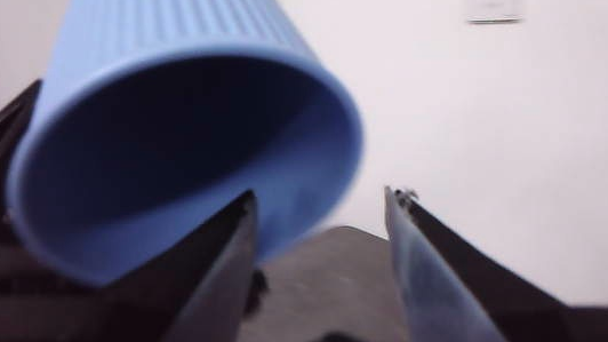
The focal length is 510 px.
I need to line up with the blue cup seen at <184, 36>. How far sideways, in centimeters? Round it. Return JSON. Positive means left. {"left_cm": 3}
